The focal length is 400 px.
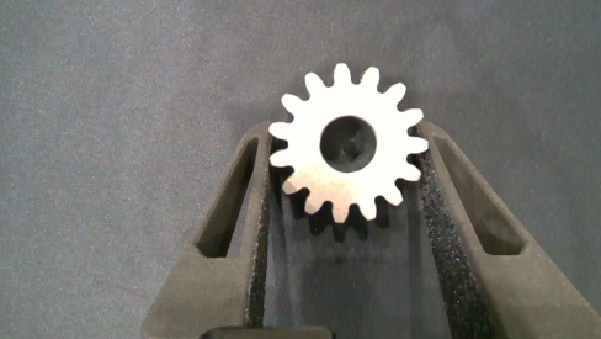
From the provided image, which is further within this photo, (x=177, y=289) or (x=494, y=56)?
(x=494, y=56)

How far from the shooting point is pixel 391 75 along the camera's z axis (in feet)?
0.408

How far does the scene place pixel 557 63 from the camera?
12.4cm

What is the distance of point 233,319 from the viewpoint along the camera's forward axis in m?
0.067

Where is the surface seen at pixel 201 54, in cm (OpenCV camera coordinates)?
(-3.1, -3.6, 12.4)

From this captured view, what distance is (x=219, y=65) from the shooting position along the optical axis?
0.408ft

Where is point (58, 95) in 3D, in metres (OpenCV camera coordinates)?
(-0.077, -0.024, 0.126)

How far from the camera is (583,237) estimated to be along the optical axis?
13.2 centimetres

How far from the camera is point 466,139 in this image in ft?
0.417

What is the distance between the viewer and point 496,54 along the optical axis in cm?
12.4

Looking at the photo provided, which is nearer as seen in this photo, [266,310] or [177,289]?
[177,289]

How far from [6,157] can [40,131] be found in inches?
0.55

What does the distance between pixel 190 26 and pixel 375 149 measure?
6.9 centimetres

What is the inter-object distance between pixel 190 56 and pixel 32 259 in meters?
0.085

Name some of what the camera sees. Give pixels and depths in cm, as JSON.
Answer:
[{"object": "larger gear", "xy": [318, 178], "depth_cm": 10.7}]

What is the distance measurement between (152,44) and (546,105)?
12.7cm

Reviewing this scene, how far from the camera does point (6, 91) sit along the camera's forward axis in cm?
12.6
